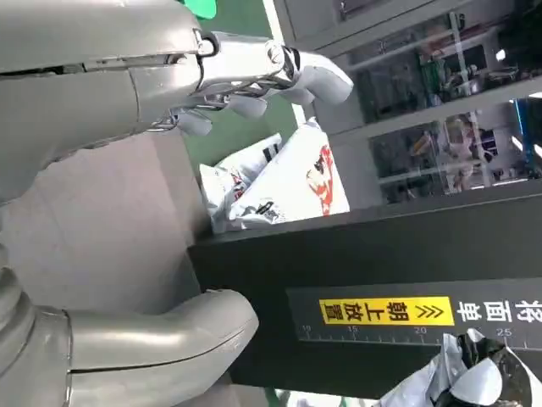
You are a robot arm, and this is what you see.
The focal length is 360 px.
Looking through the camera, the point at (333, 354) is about 294 mm away.
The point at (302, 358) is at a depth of 309 mm.
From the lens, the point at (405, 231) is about 245 mm away.
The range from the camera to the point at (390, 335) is 268 mm.
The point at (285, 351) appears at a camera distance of 315 mm.
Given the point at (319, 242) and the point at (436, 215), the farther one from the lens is the point at (319, 242).
